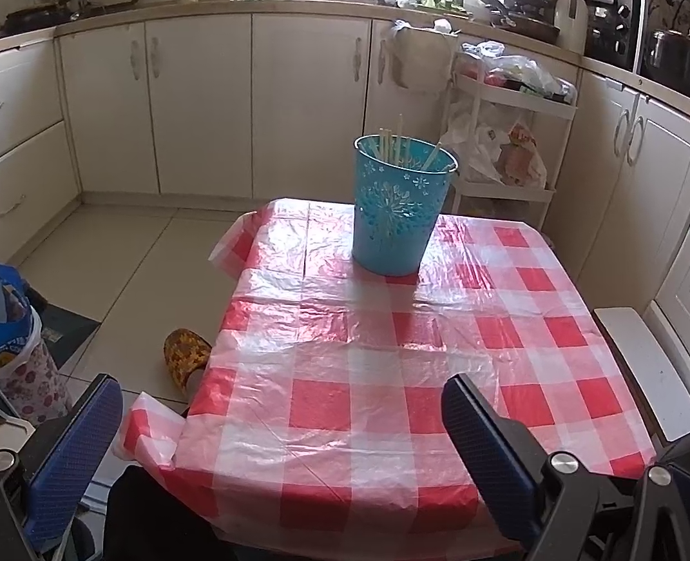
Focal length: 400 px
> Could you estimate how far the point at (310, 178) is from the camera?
Depth: 135.7 cm.
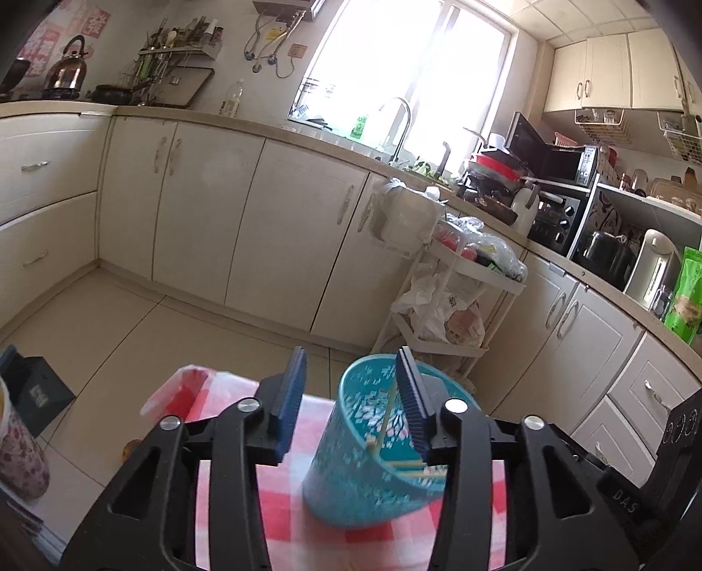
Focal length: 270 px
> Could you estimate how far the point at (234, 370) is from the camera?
Depth: 85.0 cm.
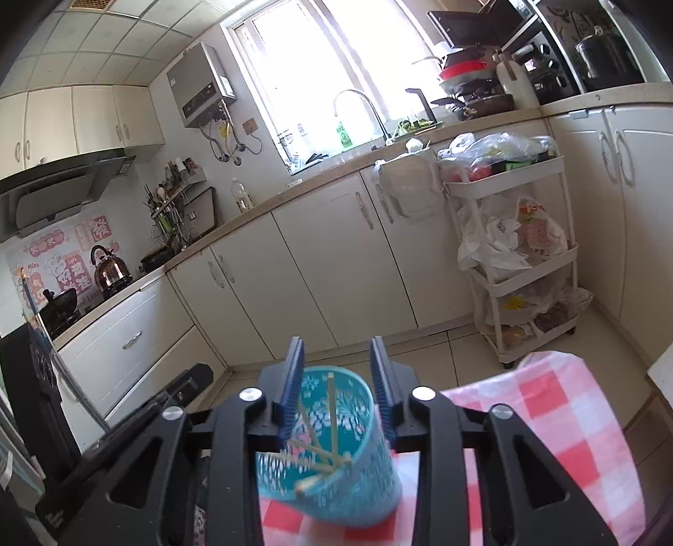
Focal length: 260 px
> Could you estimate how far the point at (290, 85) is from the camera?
Depth: 128.9 cm.
